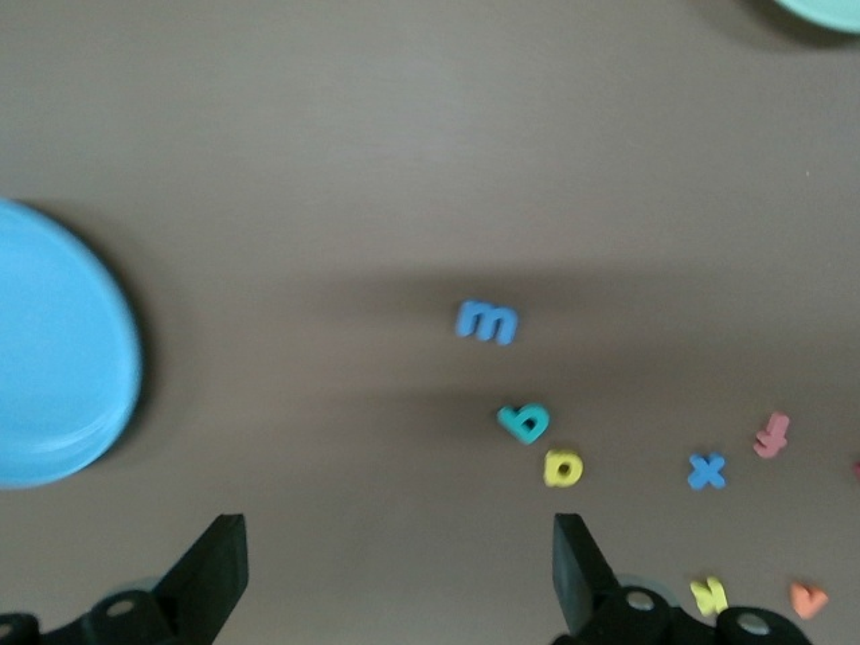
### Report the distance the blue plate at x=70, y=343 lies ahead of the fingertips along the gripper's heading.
~189 millimetres

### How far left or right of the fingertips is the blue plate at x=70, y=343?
237 millimetres left

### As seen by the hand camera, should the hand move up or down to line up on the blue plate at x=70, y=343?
up

